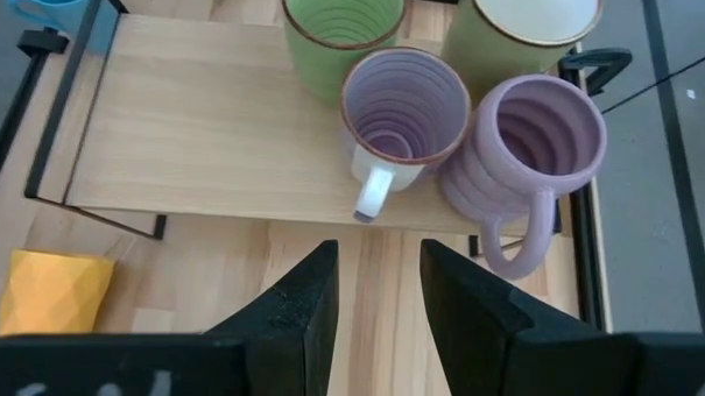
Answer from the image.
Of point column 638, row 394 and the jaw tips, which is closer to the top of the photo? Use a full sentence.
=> The jaw tips are nearer the top of the photo than point column 638, row 394.
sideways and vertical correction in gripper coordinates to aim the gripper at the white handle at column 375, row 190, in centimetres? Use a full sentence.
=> The in-plane displacement from the gripper axis to the white handle at column 375, row 190 amounts to 0.7 centimetres to the right and 3.2 centimetres down.
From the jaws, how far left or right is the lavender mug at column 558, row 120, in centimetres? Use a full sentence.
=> The left-right offset of the lavender mug at column 558, row 120 with respect to the end effector is 14.0 centimetres to the right.
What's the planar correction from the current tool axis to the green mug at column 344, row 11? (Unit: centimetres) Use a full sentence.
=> In the tool frame, pointing the fingers straight at the green mug at column 344, row 11 calls for a shift of 1.4 centimetres to the left and 8.1 centimetres up.
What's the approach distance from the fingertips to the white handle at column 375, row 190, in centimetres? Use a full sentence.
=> Projected onto the approach axis, the distance from the fingertips to the white handle at column 375, row 190 comes to 13.3 centimetres.
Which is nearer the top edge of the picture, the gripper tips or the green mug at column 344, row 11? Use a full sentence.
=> The green mug at column 344, row 11 is nearer the top of the picture than the gripper tips.
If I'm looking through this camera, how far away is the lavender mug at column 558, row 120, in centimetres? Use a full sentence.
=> The scene depth at the lavender mug at column 558, row 120 is 27.0 centimetres.
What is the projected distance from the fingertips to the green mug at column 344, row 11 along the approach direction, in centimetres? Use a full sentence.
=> The forward offset of the green mug at column 344, row 11 from the gripper's fingertips along the gripper's pointing direction is 22.4 centimetres.
